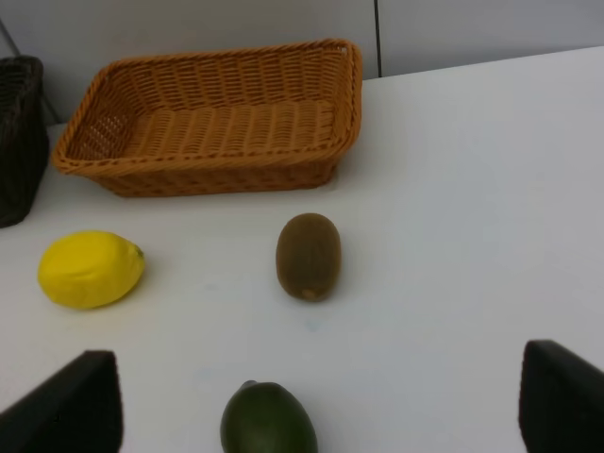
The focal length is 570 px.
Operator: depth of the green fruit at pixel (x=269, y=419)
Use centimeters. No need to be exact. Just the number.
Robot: 34
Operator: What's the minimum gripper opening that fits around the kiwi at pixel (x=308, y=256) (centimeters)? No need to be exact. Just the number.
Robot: 5
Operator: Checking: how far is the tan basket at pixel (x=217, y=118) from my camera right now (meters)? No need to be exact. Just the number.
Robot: 0.66
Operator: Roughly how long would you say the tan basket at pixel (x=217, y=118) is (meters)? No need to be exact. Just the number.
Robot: 0.29
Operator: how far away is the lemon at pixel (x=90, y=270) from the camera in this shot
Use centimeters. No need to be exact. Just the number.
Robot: 45
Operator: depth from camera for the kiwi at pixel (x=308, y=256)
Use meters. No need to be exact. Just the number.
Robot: 0.44
